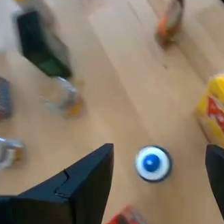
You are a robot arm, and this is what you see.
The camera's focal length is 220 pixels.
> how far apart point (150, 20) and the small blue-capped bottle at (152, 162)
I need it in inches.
9.3
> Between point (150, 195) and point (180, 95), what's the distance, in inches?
5.3
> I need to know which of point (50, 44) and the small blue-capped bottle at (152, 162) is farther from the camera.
point (50, 44)
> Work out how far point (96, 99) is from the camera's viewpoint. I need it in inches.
12.4
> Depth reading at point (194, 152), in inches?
10.4
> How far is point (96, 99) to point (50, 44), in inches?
3.6
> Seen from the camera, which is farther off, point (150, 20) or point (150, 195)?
point (150, 20)
